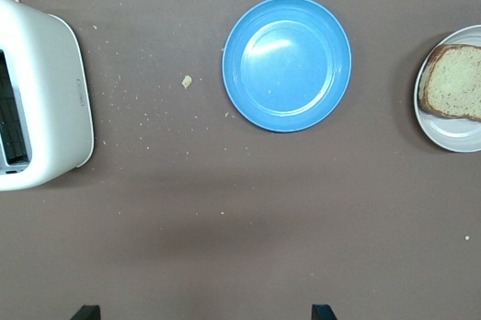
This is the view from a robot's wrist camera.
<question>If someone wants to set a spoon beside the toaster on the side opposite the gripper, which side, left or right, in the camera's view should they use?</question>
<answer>left</answer>
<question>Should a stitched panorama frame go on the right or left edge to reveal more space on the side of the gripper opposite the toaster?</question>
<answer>right</answer>
